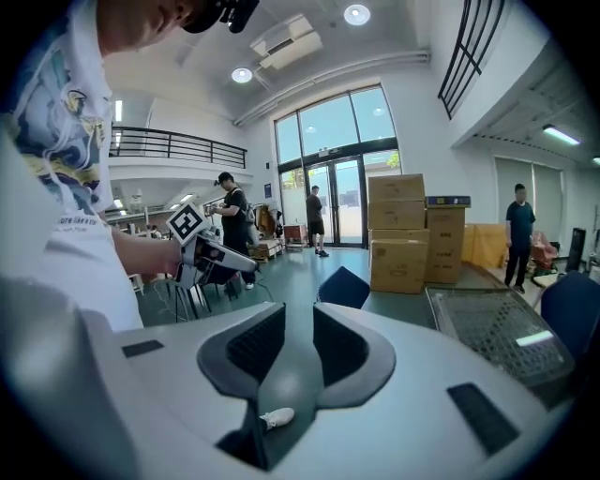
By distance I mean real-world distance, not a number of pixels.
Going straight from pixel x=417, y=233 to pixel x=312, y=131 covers 3.96 metres.
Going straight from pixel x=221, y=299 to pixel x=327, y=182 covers 3.74 metres.
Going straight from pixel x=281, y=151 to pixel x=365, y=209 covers 3.28 metres.
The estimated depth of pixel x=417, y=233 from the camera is 1.56 metres.
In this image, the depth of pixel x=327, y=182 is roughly 3.83 metres.
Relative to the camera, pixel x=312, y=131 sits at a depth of 3.68 metres.
